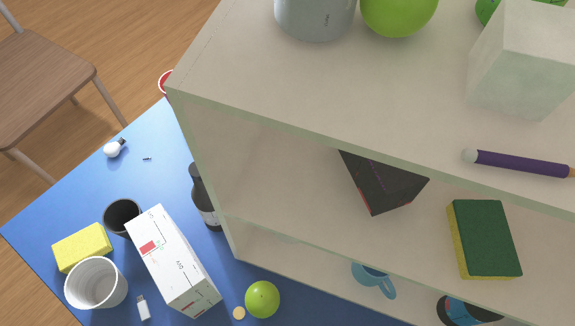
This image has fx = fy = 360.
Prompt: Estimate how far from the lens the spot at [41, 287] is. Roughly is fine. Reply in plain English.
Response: The range from the camera to the spot at [41, 287] is 141 cm.

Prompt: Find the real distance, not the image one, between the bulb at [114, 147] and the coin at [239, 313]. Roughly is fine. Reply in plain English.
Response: The estimated distance from the coin at [239, 313] to the bulb at [114, 147] is 46 cm.

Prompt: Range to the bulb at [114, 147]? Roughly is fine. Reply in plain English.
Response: The bulb at [114, 147] appears at a camera distance of 83 cm.

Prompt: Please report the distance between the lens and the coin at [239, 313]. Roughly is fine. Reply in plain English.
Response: The coin at [239, 313] is at a depth of 69 cm.

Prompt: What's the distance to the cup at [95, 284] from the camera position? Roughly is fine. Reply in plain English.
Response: Seen from the camera, the cup at [95, 284] lies at a depth of 70 cm.

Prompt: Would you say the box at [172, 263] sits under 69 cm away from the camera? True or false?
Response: True.

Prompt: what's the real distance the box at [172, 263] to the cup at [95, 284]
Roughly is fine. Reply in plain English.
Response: The direct distance between the box at [172, 263] and the cup at [95, 284] works out to 27 cm.

